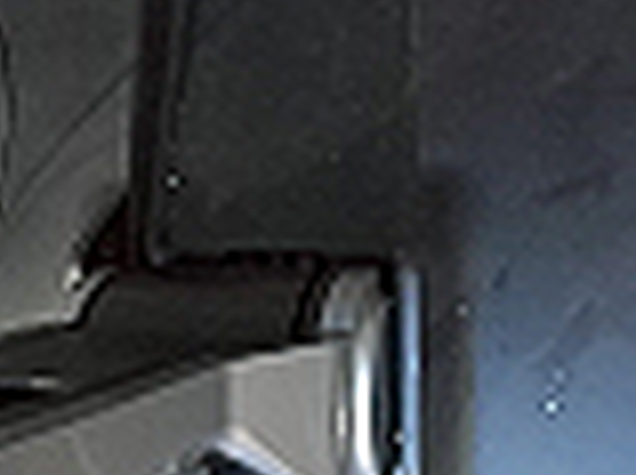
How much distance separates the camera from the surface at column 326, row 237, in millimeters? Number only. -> 454
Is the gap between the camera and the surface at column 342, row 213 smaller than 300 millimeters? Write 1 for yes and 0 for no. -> 0
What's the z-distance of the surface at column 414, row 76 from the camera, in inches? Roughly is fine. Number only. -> 18
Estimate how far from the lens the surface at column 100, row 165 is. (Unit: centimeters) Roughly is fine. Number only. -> 49
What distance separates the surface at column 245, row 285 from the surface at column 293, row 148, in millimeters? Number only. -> 139
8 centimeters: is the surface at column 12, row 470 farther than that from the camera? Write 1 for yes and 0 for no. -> 1
